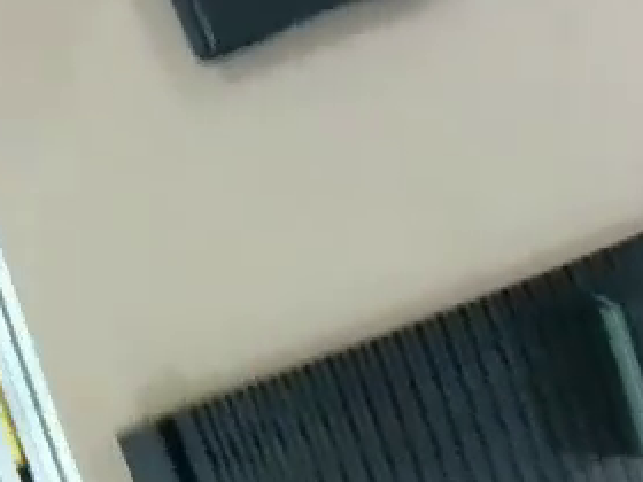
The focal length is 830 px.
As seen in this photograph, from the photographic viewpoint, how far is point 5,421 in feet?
2.210

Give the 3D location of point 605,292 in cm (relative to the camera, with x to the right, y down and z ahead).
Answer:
(19.8, 3.4, 54.8)

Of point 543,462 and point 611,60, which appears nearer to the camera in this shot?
point 543,462

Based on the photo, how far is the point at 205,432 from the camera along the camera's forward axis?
0.528 metres

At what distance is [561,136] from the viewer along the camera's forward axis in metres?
0.576

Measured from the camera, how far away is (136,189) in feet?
1.835

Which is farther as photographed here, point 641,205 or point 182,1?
point 641,205

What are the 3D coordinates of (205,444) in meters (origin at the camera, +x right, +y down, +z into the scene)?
(-0.075, 0.134, 0.528)

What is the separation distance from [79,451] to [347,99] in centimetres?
31.1

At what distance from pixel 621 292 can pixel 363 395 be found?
0.194 m

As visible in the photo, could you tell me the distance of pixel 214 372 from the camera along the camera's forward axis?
0.554m

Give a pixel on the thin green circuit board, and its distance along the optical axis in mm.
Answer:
(630, 391), 501 mm

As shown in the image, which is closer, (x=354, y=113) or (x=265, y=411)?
(x=265, y=411)

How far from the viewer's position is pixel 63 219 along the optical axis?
1.822ft

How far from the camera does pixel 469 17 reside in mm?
578

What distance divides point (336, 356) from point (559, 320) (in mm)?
155

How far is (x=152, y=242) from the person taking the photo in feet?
1.829

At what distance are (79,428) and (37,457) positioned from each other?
0.161 meters

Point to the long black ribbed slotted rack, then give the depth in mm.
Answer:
[407,451], 537 mm
